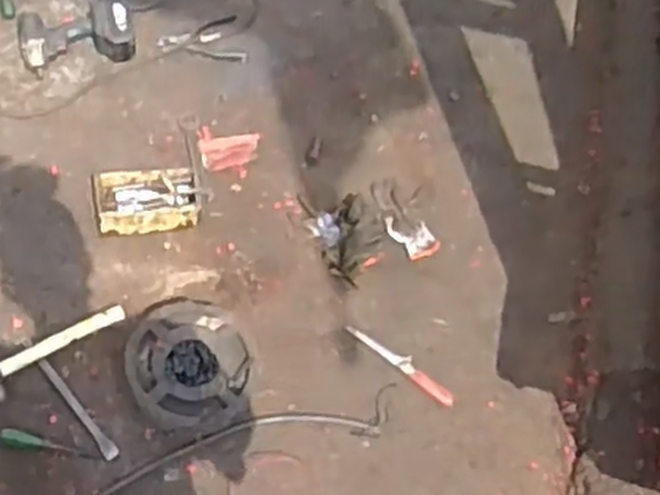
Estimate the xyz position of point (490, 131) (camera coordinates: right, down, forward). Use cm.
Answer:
(34.7, -25.2, 205.8)

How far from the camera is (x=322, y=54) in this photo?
6.760ft

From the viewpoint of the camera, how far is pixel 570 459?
1669 mm

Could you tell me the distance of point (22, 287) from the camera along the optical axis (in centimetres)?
161.7

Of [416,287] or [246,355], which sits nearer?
[246,355]

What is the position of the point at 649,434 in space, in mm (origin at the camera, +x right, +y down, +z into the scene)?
(566, 340, 1651)

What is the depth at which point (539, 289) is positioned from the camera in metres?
1.86

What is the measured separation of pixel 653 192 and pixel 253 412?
2.941ft

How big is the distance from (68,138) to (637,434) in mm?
1241

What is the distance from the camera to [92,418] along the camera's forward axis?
4.960 feet

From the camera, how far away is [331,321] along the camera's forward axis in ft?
5.72

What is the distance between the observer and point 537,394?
172.3 centimetres

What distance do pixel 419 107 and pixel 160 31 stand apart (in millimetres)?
597

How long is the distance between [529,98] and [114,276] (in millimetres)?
1008

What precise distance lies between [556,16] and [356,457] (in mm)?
1225

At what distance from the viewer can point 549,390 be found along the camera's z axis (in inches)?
68.23

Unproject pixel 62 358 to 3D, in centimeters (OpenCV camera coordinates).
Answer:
(-49.1, 20.1, 155.0)

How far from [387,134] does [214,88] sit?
38.8cm

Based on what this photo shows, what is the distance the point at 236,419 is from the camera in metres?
1.54
